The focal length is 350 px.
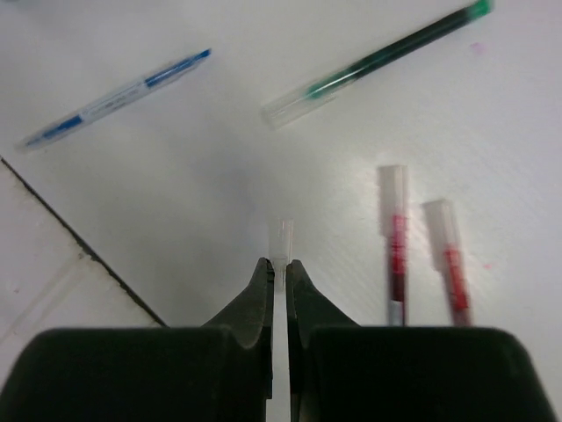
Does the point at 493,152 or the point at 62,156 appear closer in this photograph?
the point at 493,152

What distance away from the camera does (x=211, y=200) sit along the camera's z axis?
0.726ft

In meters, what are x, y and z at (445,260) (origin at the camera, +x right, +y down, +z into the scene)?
(0.099, 0.029, 0.212)

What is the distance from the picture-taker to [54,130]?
0.226 m

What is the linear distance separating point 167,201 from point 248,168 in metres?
0.058

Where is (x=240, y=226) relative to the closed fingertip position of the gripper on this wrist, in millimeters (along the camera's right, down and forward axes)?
(-27, -15, 73)

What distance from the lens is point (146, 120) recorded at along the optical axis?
0.220m

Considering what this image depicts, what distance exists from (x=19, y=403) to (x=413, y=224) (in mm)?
209

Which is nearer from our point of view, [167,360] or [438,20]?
[167,360]

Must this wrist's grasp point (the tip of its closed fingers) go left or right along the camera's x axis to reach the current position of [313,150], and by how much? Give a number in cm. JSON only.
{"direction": "right", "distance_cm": 2.0}

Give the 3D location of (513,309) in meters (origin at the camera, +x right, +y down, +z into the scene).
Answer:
(0.141, 0.059, 0.212)

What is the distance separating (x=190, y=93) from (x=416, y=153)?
14.5 cm

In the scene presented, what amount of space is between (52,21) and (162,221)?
5.77 inches

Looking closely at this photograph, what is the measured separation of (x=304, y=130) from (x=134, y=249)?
13.5 cm

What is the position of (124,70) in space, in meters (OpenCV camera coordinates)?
(-0.103, -0.091, 0.219)

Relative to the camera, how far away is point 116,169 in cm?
22.5

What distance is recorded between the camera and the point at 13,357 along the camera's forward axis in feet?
0.789

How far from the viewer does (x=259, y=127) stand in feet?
0.704

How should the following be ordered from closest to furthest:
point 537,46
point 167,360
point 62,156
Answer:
1. point 167,360
2. point 537,46
3. point 62,156

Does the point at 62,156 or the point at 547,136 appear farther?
the point at 62,156

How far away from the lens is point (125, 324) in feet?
0.762

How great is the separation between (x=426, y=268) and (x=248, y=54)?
17.2cm

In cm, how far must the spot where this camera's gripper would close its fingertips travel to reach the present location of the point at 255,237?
7.5

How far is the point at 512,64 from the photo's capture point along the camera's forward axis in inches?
7.84

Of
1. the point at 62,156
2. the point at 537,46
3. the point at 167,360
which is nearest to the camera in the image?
the point at 167,360

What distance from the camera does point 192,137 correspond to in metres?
0.219

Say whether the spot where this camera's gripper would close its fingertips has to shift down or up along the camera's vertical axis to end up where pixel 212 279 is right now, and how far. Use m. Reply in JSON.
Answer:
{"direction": "down", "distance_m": 0.020}
